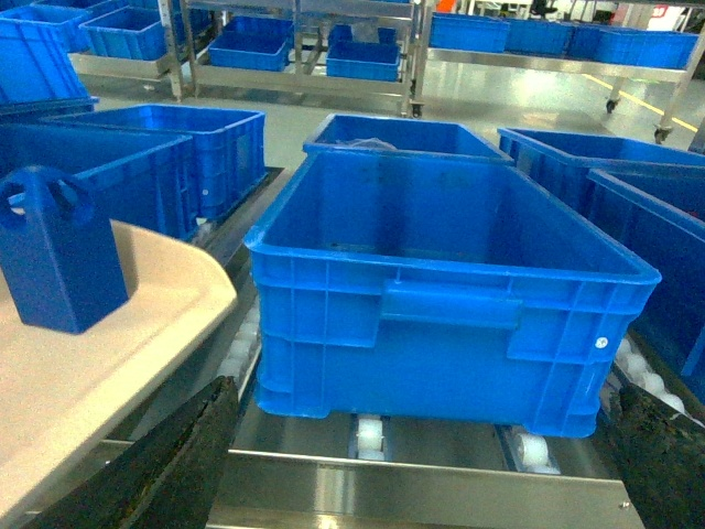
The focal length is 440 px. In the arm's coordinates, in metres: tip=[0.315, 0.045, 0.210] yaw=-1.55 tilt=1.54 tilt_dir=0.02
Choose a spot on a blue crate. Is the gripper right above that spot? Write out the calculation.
Blue crate: pixel (436, 289)
Going straight down, the gripper lands: below the image
Error right in the image ≈ 0.049 m
Error up in the image ≈ 0.183 m
Image right, in the arm's axes = (cos(yaw), sin(yaw)) = (cos(-1.55), sin(-1.55)) = (0.021, -1.000)
Image up, in the arm's axes = (-sin(yaw), cos(yaw)) = (1.000, 0.021)
Move = error right × image right + error up × image up = 0.049 × (0.021, -1.000) + 0.183 × (1.000, 0.021) = (0.184, -0.045) m
Target = tip + move = (0.315, 0.045) + (0.184, -0.045) = (0.499, 0.000) m
Distance to move = √(0.184² + (-0.045)²) = 0.189 m
Lined up (within 0.02 m)? 0.189 ≥ 0.02, so no
